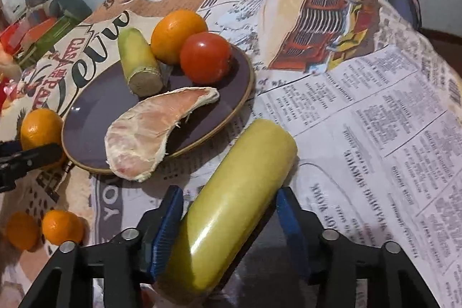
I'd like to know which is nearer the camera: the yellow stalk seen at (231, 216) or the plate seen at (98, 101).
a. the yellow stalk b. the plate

a

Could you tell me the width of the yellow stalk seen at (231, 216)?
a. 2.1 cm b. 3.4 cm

b

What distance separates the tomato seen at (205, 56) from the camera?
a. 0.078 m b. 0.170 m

b

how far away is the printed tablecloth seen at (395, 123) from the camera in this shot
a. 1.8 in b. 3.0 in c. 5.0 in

c

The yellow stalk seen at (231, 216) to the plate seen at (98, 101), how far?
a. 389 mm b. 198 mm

b

